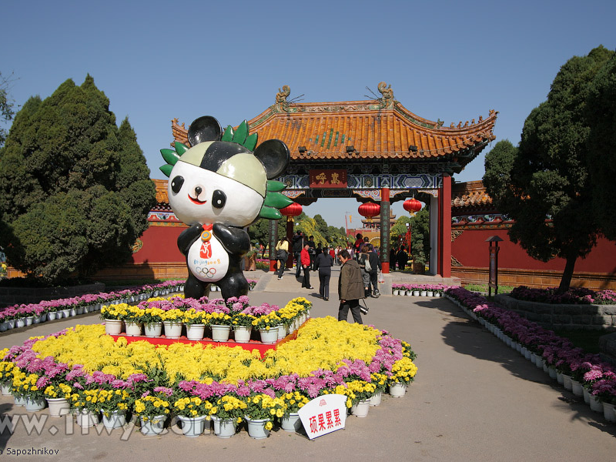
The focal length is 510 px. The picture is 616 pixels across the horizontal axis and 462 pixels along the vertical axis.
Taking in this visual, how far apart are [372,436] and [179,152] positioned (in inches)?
208

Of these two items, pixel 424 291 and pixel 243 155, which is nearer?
pixel 243 155

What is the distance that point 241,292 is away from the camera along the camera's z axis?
23.6 ft

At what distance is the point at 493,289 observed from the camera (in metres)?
16.3

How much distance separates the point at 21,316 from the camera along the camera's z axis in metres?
9.64

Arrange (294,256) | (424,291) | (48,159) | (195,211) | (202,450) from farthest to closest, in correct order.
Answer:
(294,256), (424,291), (48,159), (195,211), (202,450)

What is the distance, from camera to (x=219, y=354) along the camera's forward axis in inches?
231

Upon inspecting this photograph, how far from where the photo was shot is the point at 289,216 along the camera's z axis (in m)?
20.4

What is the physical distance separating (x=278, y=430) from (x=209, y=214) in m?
3.29

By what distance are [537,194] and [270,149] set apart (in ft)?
18.0

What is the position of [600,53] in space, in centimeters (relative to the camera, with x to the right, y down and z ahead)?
(583, -354, 1018)

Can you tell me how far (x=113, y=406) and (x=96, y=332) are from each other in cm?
305

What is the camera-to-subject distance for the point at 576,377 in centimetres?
578

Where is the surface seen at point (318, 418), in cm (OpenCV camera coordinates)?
(9, 162, 439)

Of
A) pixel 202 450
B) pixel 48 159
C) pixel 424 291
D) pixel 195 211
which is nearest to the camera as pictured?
pixel 202 450

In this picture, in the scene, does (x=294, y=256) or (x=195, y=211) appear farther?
(x=294, y=256)

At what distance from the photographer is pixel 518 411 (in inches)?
203

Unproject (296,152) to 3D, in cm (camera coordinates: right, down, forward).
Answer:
(-39, -276, 1776)

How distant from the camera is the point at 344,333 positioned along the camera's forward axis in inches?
287

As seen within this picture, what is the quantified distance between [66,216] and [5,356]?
6154mm

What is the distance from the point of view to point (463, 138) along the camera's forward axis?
17.5 meters

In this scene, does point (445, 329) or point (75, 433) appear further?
point (445, 329)

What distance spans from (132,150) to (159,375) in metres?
10.9
